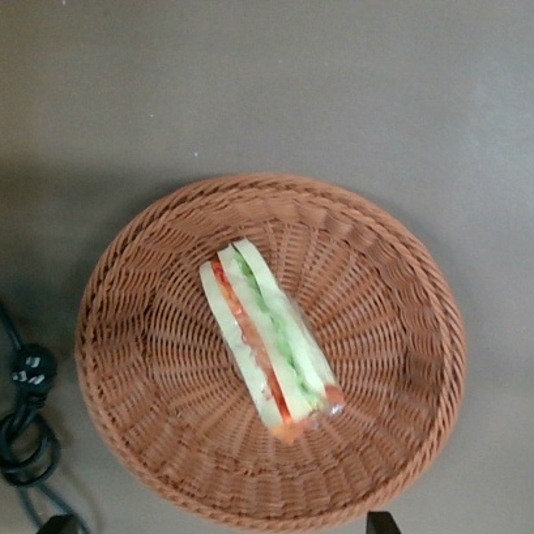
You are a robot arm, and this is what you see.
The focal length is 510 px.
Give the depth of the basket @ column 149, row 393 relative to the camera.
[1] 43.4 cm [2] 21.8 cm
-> 1
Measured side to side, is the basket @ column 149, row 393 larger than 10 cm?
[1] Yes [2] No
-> 1
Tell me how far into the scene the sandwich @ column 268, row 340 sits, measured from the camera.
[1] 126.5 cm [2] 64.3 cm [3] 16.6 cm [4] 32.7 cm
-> 4
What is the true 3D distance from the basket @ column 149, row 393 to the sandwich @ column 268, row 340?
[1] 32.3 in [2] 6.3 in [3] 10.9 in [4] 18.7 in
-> 2
